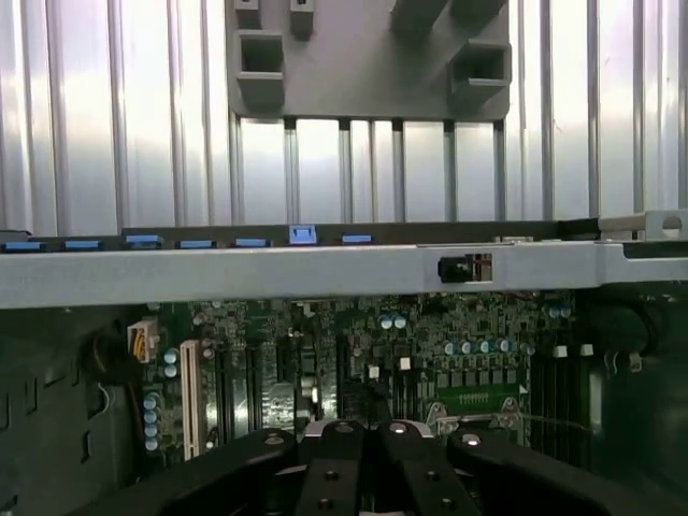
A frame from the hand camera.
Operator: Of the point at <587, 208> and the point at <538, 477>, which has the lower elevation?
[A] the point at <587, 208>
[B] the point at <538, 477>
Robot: A
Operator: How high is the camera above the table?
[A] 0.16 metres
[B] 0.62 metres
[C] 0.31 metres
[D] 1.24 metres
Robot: C
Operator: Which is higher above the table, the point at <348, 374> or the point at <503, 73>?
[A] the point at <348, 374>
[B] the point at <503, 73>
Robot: B
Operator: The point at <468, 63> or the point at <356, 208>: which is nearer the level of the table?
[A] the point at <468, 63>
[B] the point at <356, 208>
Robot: B
